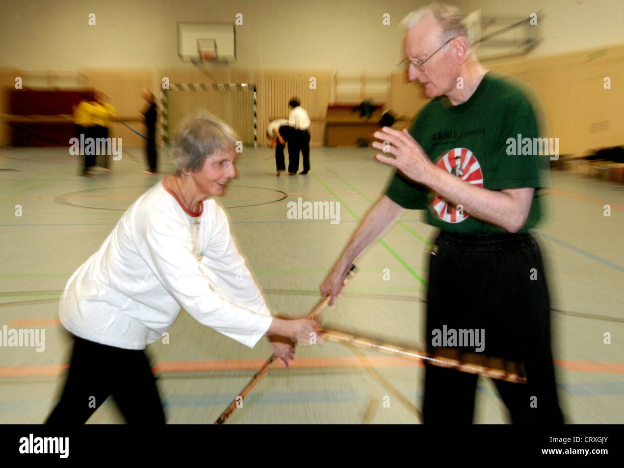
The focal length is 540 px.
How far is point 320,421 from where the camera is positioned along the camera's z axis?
9.48ft

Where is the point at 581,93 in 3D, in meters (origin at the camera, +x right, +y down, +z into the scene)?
(7.50, -3.92, 14.93)

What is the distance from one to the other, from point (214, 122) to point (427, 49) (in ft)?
2.72

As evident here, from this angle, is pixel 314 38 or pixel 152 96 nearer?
pixel 152 96

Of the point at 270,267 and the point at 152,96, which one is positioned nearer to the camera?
the point at 270,267

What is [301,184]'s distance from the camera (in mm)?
12305

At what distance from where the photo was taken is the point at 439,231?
6.93 feet

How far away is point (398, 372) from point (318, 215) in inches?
210

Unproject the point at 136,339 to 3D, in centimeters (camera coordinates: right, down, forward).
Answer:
(-67, 40, 205)

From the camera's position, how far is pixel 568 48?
51.8 ft

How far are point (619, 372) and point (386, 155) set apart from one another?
2.52 metres

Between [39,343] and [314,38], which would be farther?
[314,38]

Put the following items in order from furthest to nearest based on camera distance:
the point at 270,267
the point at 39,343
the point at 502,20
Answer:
the point at 502,20 → the point at 270,267 → the point at 39,343

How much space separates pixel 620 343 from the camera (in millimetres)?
3830

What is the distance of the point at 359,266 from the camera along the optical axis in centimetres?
594

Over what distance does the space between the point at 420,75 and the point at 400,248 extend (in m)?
4.88

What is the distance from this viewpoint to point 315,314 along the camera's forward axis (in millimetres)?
2527

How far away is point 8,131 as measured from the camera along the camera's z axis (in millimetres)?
22536

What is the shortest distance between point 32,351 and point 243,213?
537cm

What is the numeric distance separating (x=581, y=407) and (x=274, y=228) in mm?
5315

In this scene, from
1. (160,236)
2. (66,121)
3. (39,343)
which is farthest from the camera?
(66,121)

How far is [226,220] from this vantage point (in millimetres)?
2302

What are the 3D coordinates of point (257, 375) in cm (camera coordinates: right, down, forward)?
(-26, 68, 259)
